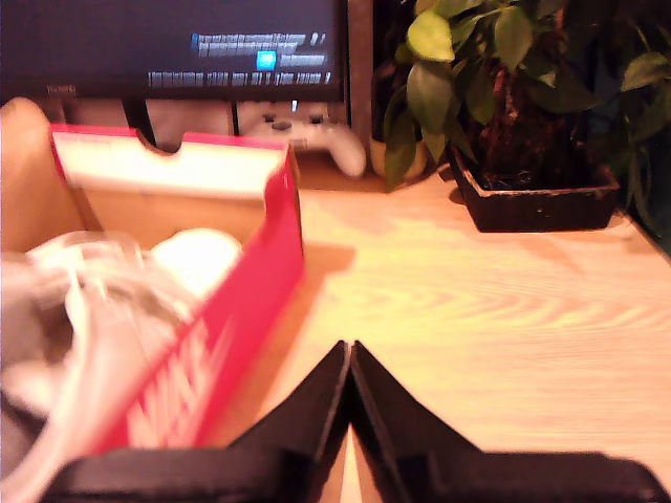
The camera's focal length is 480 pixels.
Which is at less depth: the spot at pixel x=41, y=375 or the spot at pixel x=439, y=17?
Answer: the spot at pixel x=41, y=375
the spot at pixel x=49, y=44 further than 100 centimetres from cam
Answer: no
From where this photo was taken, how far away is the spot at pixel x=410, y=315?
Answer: 34.3 centimetres
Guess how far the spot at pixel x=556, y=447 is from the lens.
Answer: 25.0 centimetres
